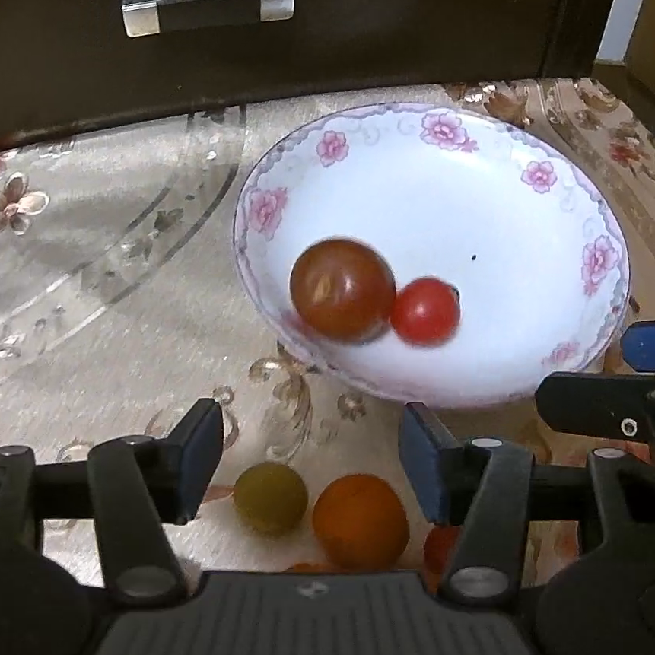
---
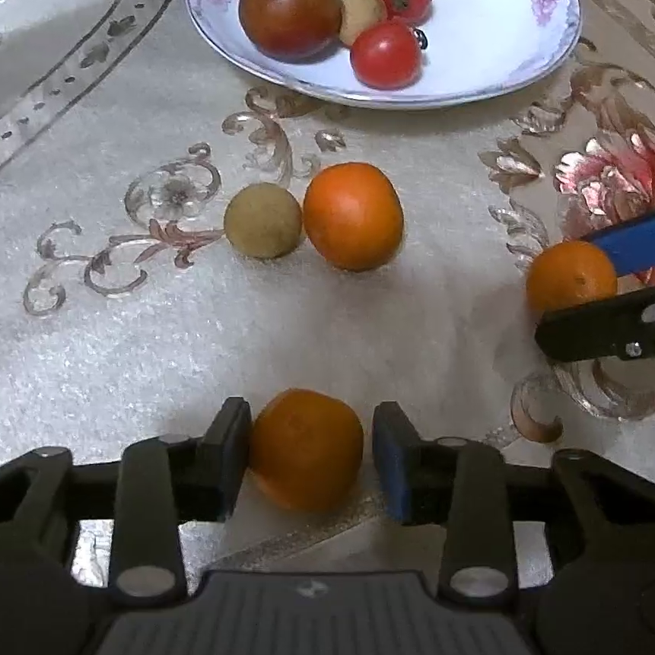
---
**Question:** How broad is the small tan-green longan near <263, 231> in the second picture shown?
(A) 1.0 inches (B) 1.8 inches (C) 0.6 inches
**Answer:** (A) 1.0 inches

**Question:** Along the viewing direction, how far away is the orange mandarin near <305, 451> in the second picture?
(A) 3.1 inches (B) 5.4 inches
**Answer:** (B) 5.4 inches

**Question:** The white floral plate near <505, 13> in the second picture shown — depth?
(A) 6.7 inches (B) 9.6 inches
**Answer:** (B) 9.6 inches

